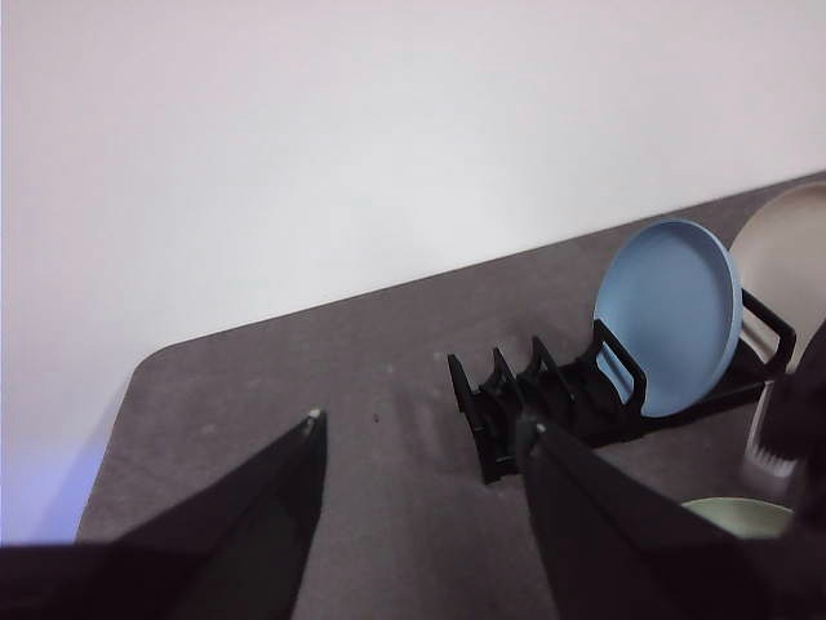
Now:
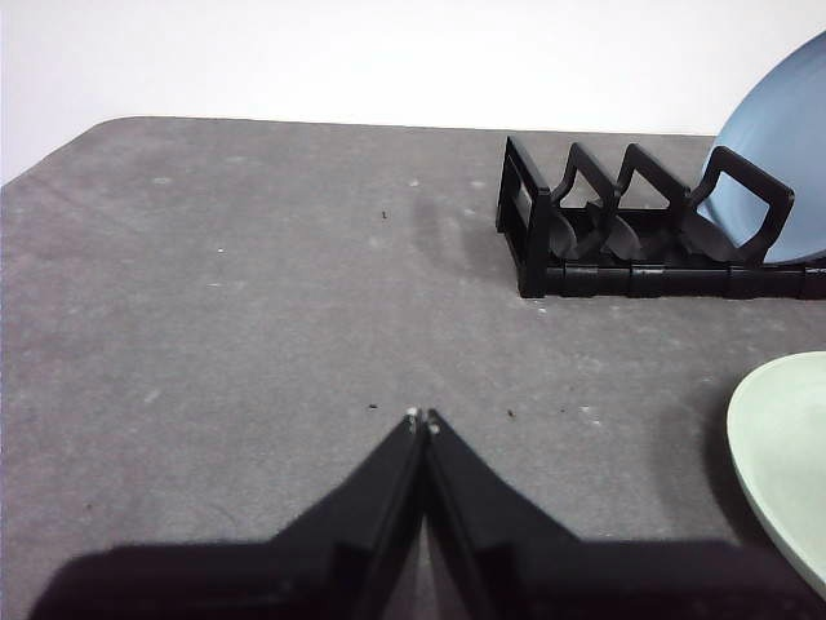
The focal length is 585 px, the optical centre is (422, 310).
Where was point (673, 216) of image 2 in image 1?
[579, 369]
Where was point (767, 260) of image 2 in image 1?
[643, 414]
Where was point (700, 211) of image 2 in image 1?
[597, 361]
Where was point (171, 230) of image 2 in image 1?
hidden
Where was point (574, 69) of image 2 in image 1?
[488, 214]
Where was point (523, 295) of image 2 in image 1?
[486, 482]
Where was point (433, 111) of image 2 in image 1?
[387, 274]
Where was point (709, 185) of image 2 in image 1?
[598, 344]
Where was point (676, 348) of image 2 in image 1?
hidden
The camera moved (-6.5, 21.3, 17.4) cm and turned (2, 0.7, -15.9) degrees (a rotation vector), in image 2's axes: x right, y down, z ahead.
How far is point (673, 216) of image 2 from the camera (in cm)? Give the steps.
Same point in image 1: (579, 369)
Lens distortion: small
Without the rotation = (579, 369) rotated by (-2, -0.7, 15.9) degrees = (547, 429)
Disparity in y = 429 - 216 = 213 px
Pixels from centre = 429 - 310 = 119 px
Depth = (focal length * move down - pixels from centre * move ahead) / disparity = (585 * 21.3 - 119 * 17.4) / 213 = (12460.5 - 2070.6) / 213 = 10389.9 / 213 = 48.8 cm
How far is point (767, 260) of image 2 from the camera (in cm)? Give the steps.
Same point in image 1: (643, 414)
Lens distortion: small
Without the rotation = (643, 414) rotated by (-2, -0.7, 15.9) degrees = (597, 490)
Disparity in y = 490 - 260 = 230 px
Pixels from centre = 490 - 310 = 180 px
Depth = (focal length * move down - pixels from centre * move ahead) / disparity = (585 * 21.3 - 180 * 17.4) / 230 = (12460.5 - 3132) / 230 = 9328.5 / 230 = 40.6 cm
